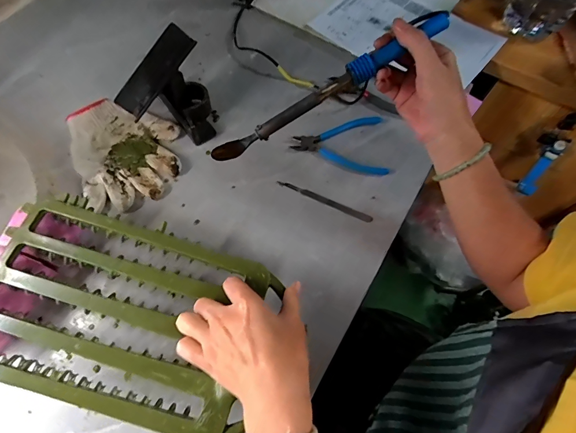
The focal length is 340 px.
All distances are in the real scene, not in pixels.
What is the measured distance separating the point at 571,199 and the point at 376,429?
0.733 m

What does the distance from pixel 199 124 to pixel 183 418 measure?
0.393 metres

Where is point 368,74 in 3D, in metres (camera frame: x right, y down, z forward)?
(0.086, -0.151, 0.362)

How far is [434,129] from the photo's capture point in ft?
1.239

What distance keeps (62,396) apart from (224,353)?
165 millimetres

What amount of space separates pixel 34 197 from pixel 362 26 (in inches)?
24.15

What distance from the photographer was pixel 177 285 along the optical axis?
362 millimetres

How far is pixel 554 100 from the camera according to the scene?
2.079 feet

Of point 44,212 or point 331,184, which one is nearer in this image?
point 44,212

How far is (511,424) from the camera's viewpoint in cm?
22.3

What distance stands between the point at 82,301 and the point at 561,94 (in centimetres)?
81.4

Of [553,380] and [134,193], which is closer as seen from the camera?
[553,380]

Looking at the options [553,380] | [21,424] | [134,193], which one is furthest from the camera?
[134,193]

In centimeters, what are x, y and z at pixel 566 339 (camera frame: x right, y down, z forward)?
(19.4, 8.6, 23.6)

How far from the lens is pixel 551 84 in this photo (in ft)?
1.987

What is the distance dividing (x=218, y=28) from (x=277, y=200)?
1.196 ft

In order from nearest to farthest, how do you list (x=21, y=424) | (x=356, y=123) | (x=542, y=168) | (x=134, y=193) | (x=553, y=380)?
(x=553, y=380) → (x=21, y=424) → (x=134, y=193) → (x=356, y=123) → (x=542, y=168)

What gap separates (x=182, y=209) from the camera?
46.9 cm

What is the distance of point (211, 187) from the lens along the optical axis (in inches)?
19.03

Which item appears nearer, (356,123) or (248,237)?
(248,237)

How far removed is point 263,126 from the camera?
1.253 ft

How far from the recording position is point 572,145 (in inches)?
25.16

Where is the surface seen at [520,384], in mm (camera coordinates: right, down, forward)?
(161, 117, 235)
